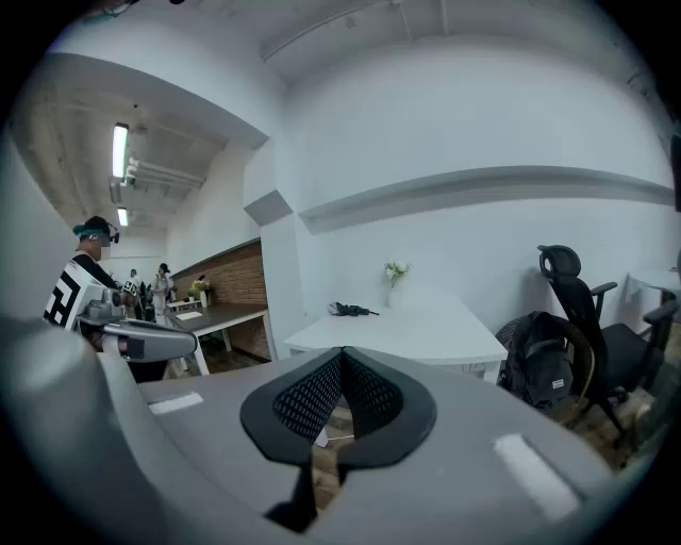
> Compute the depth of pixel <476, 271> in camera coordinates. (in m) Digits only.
0.79
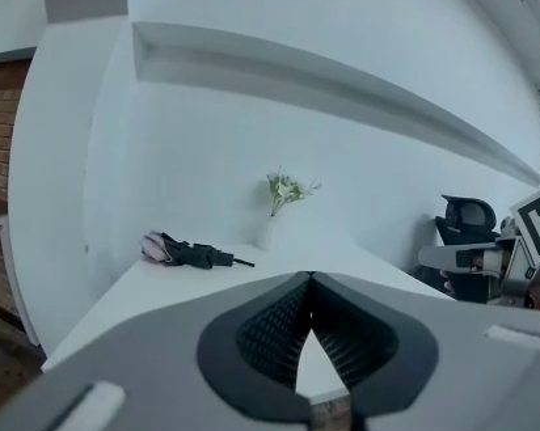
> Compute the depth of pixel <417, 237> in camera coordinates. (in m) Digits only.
0.95
